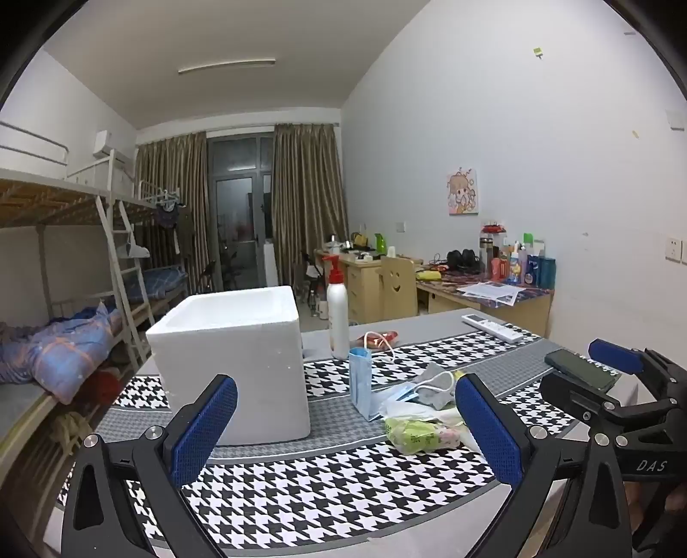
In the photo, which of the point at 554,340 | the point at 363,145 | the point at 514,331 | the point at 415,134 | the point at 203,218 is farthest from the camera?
the point at 203,218

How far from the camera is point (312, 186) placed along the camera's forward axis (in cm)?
376.4

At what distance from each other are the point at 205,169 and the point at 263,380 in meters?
4.100

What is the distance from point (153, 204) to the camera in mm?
2170

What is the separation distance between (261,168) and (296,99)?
1261 mm

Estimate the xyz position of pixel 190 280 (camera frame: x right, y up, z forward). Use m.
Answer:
(-2.297, 0.268, 3.438)

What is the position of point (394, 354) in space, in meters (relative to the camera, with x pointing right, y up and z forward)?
(0.099, -0.113, 0.523)

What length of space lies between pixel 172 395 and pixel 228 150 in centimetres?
432.3

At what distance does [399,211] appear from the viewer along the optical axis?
242.3cm

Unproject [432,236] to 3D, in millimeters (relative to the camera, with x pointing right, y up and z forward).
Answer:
(697, 498, 1998)

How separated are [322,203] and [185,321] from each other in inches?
152.07

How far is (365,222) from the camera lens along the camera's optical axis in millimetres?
3309

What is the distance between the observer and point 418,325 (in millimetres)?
678

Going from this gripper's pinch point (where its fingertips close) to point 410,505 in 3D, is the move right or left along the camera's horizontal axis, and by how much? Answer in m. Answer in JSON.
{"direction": "right", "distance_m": 0.063}

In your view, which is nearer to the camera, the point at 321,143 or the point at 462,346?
the point at 462,346

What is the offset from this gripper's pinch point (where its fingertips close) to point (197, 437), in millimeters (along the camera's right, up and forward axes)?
(-49, -11, -62)

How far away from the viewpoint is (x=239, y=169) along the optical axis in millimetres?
3542

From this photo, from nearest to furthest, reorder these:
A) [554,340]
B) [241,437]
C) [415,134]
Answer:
[241,437] < [554,340] < [415,134]

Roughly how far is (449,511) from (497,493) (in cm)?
5.7

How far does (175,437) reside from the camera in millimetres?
61

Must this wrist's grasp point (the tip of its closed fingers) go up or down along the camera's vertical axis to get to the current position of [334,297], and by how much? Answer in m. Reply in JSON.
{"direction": "up", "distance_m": 0.038}

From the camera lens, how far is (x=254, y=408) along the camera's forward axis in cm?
27.1

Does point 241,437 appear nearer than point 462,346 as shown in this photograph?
Yes

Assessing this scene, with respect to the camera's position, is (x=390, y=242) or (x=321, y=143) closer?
(x=390, y=242)

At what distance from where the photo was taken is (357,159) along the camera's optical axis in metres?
3.257

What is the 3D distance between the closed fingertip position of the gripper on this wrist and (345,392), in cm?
29.7

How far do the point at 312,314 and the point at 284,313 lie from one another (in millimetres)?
2926
